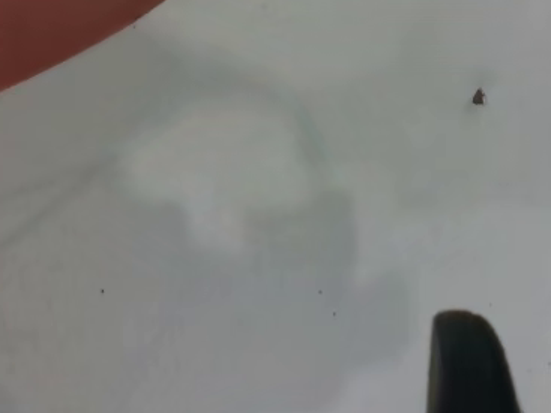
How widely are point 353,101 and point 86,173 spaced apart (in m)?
0.075

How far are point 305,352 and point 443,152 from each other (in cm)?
6.9

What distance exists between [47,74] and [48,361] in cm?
7.2

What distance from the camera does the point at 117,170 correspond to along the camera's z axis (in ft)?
0.781

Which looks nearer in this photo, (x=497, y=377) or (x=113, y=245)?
(x=497, y=377)

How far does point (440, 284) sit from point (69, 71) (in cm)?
12.0

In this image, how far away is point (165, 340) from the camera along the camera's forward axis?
0.246 m

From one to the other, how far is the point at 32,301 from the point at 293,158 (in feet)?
0.254

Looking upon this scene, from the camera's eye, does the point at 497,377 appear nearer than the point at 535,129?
Yes

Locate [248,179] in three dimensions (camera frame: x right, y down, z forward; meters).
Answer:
(-0.007, -0.007, 0.249)

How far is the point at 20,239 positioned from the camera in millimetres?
232

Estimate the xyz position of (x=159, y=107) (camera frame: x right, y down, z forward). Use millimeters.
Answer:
(-30, -26, 240)

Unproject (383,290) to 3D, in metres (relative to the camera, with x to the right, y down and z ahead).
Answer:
(0.031, 0.024, 0.262)

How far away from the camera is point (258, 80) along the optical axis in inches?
9.72

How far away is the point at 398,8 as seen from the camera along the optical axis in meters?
0.254

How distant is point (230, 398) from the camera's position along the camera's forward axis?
252mm

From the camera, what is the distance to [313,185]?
9.98 inches

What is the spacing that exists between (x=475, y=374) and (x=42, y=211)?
0.497 ft

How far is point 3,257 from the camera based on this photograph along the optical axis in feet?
0.760

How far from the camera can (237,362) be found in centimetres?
25.2
